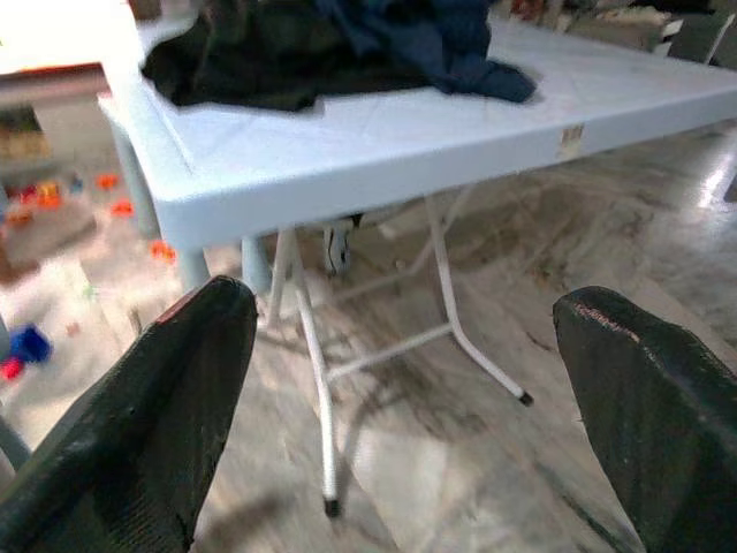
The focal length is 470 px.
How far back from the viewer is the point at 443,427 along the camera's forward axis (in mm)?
1003

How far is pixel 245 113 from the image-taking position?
0.44 metres

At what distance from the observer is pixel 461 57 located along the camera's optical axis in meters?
0.49

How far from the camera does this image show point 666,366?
0.07 metres

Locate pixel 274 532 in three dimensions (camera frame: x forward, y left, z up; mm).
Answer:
(840, 168, -465)

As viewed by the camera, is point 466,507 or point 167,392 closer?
point 167,392

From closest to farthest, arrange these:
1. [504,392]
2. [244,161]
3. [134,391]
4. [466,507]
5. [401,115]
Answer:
1. [134,391]
2. [244,161]
3. [401,115]
4. [466,507]
5. [504,392]

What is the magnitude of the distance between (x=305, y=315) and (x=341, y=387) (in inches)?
10.64

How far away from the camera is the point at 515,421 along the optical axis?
1.02 m

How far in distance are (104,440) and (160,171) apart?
12.49 inches

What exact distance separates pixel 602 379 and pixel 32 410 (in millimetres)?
1242

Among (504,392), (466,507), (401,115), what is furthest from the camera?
(504,392)

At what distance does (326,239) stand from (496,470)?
2.489ft

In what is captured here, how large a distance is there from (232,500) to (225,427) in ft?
3.01

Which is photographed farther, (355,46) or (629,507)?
(355,46)

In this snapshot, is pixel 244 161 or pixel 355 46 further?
pixel 355 46

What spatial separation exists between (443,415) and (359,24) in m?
0.80

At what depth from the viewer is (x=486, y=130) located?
0.42 m

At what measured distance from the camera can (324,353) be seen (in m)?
1.16

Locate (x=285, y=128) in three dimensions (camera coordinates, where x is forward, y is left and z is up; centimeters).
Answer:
(40.5, 7.2, 12.5)

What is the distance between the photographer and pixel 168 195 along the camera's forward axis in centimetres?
30.6

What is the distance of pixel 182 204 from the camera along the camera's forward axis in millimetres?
305

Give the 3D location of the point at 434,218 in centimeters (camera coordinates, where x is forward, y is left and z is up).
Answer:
(99.1, -13.9, 11.5)
